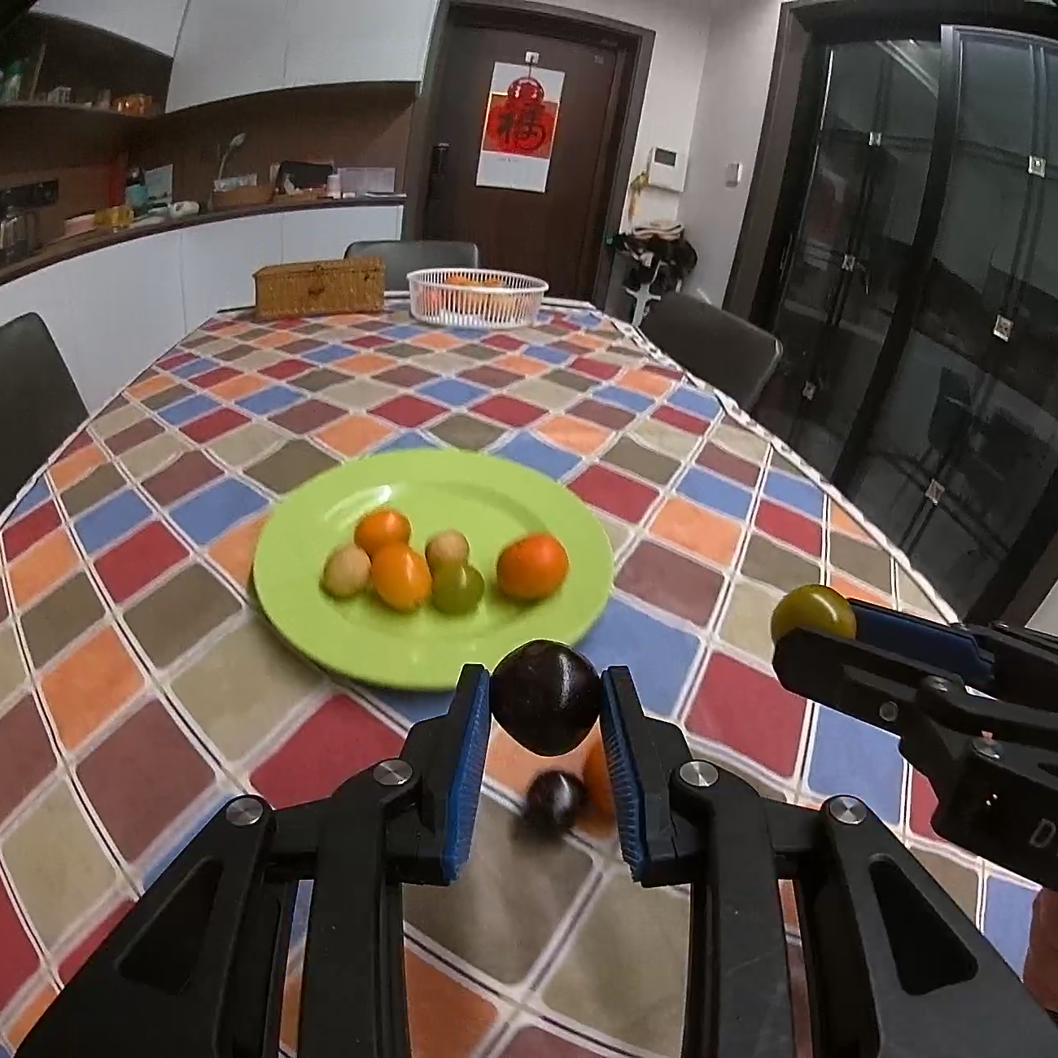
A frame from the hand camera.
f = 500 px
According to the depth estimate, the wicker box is 75.7 cm from the camera.
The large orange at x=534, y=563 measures 4.1 cm across.
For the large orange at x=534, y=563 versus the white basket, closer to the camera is the large orange.
